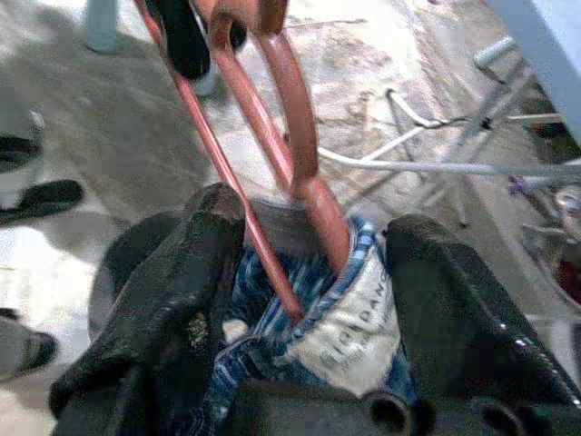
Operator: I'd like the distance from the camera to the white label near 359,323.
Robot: 0.102 meters
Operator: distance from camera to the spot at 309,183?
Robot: 0.145 meters
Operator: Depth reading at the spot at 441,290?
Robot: 0.069 meters
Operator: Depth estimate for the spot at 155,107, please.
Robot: 0.931 meters
